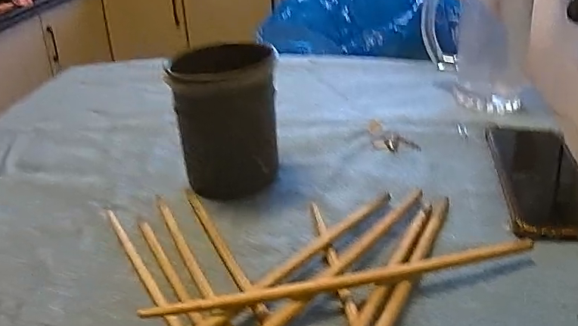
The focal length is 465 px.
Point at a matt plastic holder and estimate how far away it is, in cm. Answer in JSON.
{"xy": [226, 122], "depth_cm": 30.5}
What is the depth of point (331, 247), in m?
0.292
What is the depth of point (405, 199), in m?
0.330
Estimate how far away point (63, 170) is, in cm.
38.7
